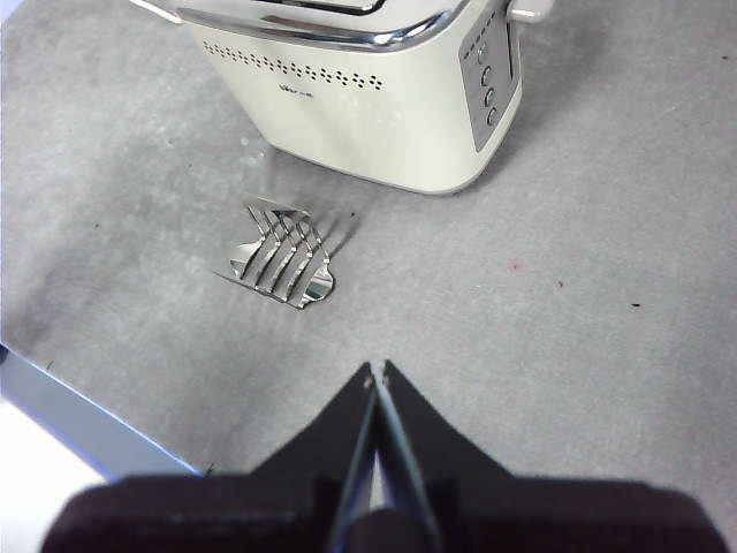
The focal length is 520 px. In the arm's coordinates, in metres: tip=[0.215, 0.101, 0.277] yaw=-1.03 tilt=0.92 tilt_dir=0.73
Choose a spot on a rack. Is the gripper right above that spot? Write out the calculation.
Rack: pixel (282, 257)
Going straight down, the gripper lands at: (470, 518)
Gap right in the image ≈ -0.159 m
Gap up in the image ≈ 0.227 m
Image right, in the arm's axes = (cos(yaw), sin(yaw)) = (cos(-1.03), sin(-1.03)) = (0.515, -0.857)
Image up, in the arm's axes = (-sin(yaw), cos(yaw)) = (0.857, 0.515)
Move = gap right × image right + gap up × image up = -0.159 × (0.515, -0.857) + 0.227 × (0.857, 0.515) = (0.113, 0.253) m
Goal = tip + move = (0.215, 0.101) + (0.113, 0.253) = (0.328, 0.354) m
Distance to move = √(0.113² + 0.253²) = 0.277 m
Lined up (within 0.02 m)? 0.277 ≥ 0.02, so no
